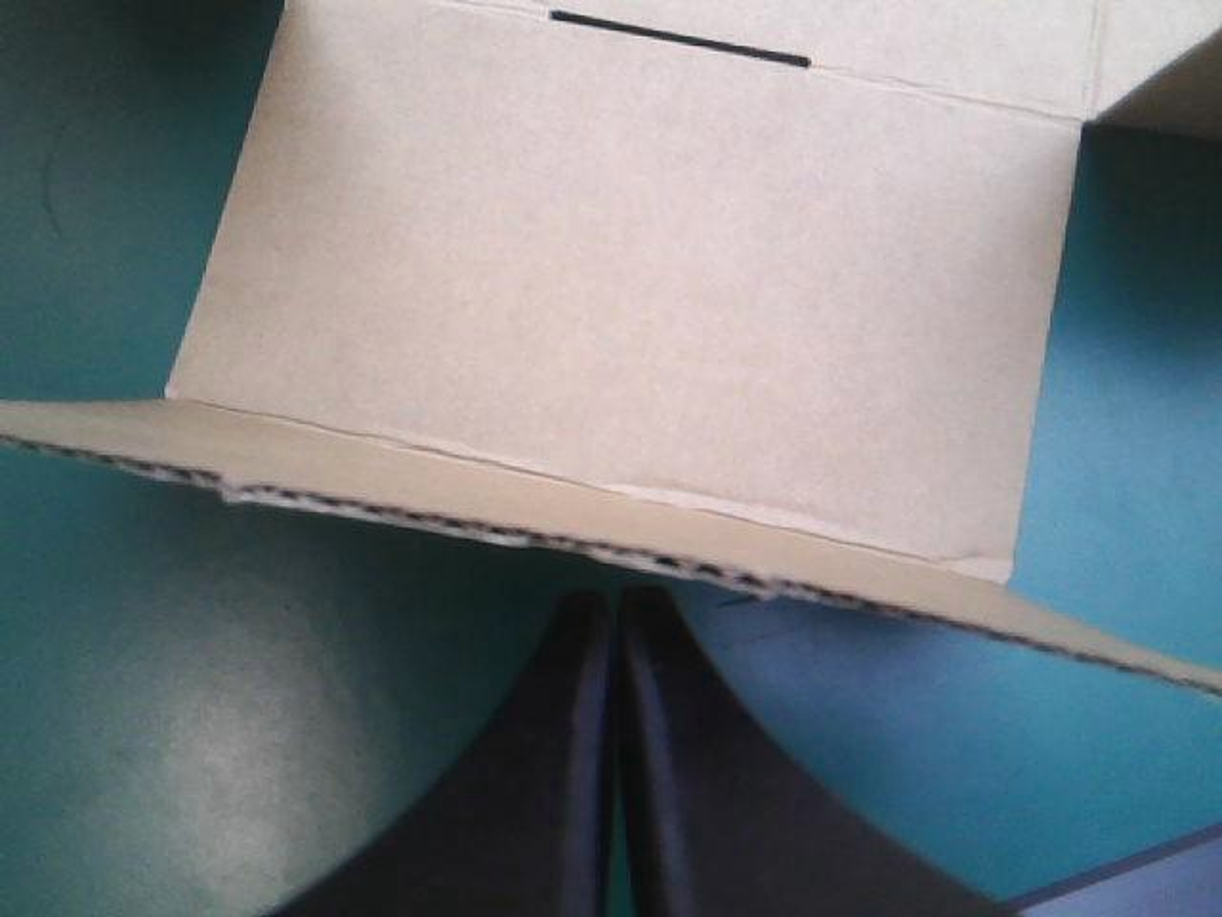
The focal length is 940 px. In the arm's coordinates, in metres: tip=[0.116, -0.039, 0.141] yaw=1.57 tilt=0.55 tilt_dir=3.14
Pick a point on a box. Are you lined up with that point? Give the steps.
Box: at (676, 285)
Spot straight below the gripper: (613, 632)
Error right in the image ~ 0.015 m
Error up in the image ~ 0.073 m
Image right, in the arm's axes = (cos(yaw), sin(yaw)) = (cos(1.57), sin(1.57)) = (0.001, 1.000)
Image up, in the arm's axes = (-sin(yaw), cos(yaw)) = (-1.000, 0.001)
Move = error right * image right + error up * image up = 0.015 * (0.001, 1.000) + 0.073 * (-1.000, 0.001) = (-0.073, 0.015) m
Target = tip + move = (0.116, -0.039) + (-0.073, 0.015) = (0.043, -0.024) m
Distance to move = sqrt((-0.073)**2 + 0.015**2) = 0.075 m
Lined up (within 0.02 m)? 0.075 >= 0.02, so no
